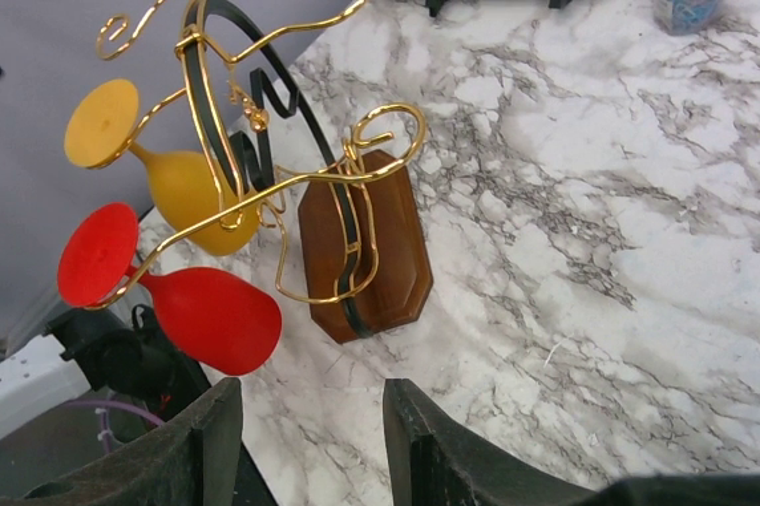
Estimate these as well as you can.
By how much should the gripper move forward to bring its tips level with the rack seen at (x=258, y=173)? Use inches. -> 9.5 inches
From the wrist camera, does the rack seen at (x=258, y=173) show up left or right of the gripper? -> left
